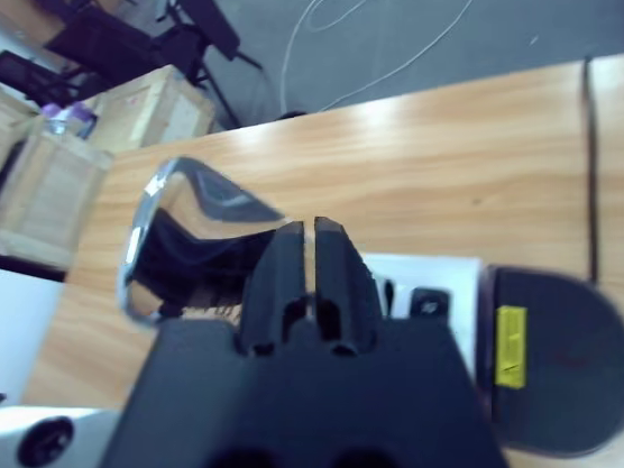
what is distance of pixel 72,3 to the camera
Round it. 3.6 m
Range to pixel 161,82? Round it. 1.4 m
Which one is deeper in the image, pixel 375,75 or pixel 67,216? pixel 375,75
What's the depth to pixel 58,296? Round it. 0.8 m
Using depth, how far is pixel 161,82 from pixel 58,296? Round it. 1.0 m
